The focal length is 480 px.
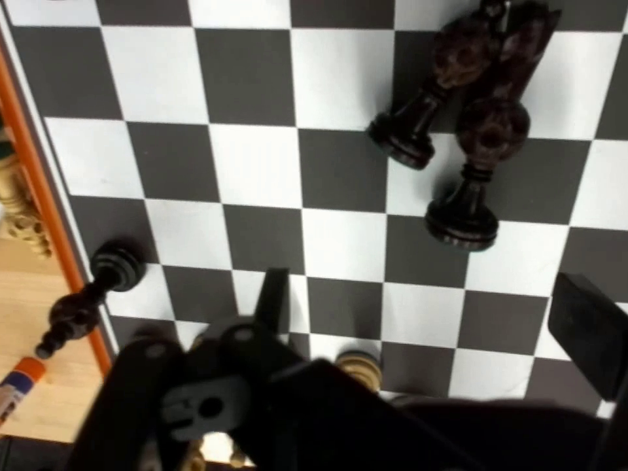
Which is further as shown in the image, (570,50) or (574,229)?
(574,229)

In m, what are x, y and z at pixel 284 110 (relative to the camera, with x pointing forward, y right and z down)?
(0.204, -0.012, -0.053)

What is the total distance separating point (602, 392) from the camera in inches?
5.03

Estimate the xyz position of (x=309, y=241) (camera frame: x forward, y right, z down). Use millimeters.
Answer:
(237, -2, 3)

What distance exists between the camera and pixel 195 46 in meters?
0.197

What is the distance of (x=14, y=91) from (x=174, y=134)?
2.98 inches

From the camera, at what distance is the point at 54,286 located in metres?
0.314

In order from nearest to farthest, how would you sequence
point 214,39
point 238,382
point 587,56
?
point 238,382 < point 587,56 < point 214,39

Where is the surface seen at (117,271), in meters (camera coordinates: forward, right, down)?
(0.254, -0.102, 0.019)

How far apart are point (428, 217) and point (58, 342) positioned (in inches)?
6.67

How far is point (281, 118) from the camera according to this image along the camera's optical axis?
0.676 feet

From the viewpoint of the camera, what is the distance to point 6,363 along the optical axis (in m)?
0.368

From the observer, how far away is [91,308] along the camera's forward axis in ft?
0.749

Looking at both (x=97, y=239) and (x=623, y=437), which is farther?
(x=97, y=239)

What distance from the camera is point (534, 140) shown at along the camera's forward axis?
19.1cm

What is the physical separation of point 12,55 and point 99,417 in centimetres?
19.2

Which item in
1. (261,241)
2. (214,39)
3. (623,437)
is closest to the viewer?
(623,437)

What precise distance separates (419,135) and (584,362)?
95 millimetres

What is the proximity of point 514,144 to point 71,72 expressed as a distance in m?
0.187

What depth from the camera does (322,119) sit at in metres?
0.203

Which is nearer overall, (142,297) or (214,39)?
(214,39)

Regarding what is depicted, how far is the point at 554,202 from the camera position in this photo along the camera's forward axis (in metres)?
0.203

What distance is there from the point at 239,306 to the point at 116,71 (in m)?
0.132
